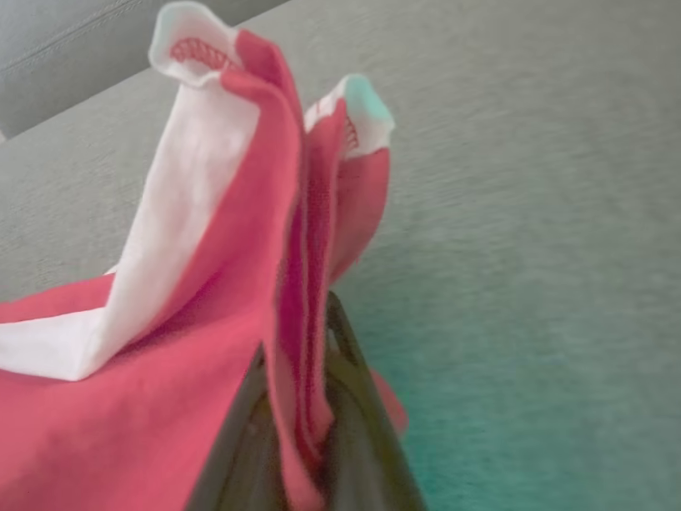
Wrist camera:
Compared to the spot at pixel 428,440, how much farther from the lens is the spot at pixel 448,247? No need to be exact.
2 cm
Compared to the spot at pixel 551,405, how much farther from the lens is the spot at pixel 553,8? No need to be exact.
6 cm
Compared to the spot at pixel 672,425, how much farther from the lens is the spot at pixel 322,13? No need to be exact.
11 cm
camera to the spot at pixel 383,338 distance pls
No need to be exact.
14 cm
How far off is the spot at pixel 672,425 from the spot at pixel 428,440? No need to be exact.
7 cm
